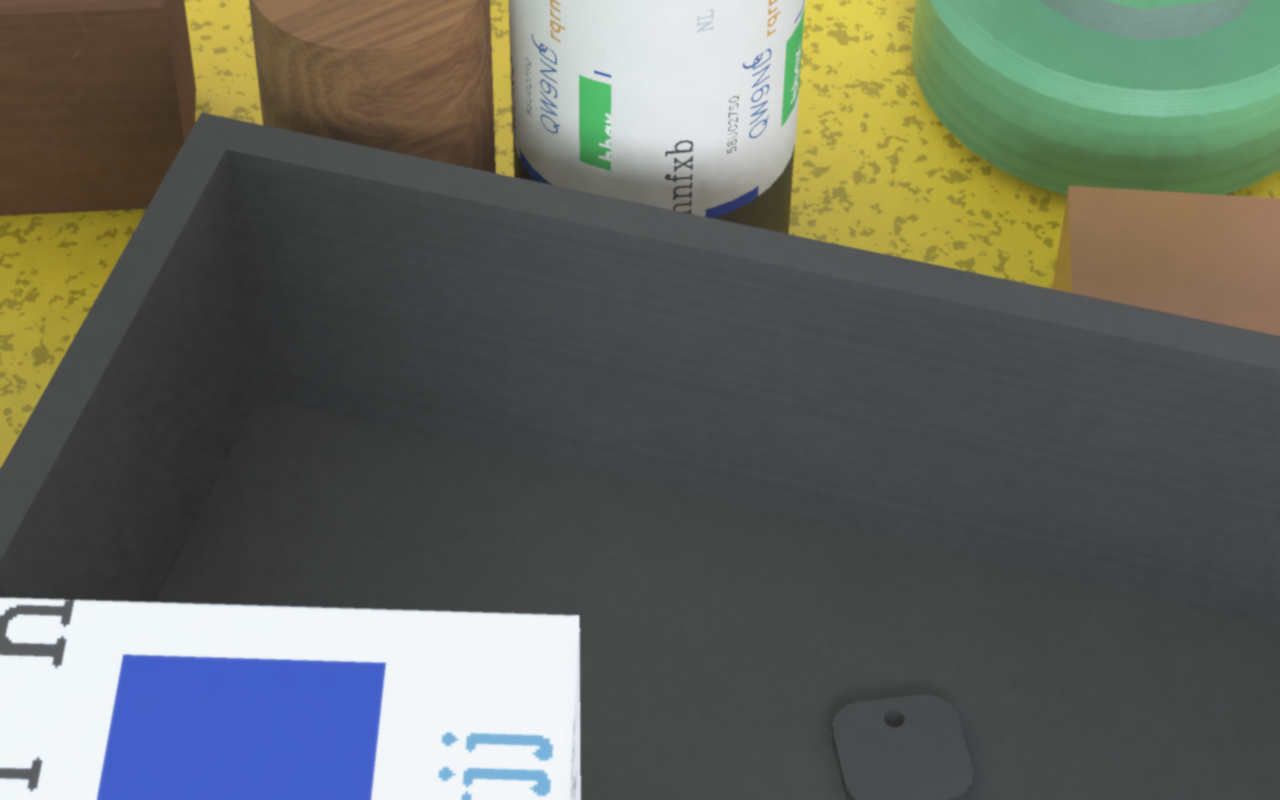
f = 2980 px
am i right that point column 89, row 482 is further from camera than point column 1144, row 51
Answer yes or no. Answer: no
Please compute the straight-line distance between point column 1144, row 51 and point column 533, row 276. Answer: roughly 6.4 inches
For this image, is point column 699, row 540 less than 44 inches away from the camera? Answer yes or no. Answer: yes
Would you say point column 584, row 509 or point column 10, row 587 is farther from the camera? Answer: Point column 584, row 509.
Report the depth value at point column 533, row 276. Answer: It's about 22.7 inches away.
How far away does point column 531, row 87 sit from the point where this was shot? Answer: Estimated at 23.6 inches.
